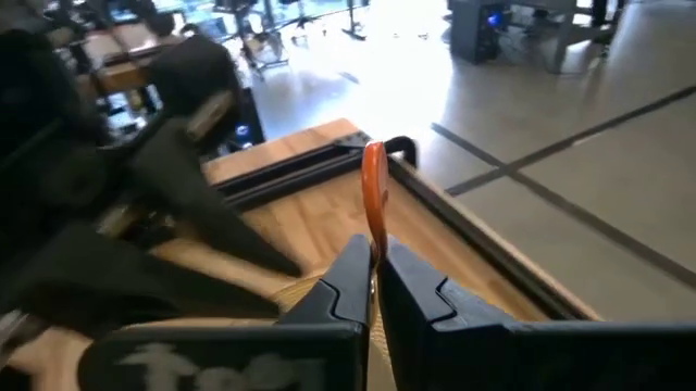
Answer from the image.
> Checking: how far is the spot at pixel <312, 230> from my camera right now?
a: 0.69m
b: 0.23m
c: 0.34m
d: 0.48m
d: 0.48m
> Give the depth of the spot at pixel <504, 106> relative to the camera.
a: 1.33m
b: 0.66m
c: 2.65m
c: 2.65m
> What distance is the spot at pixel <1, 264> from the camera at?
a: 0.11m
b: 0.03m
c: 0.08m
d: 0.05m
a: 0.11m
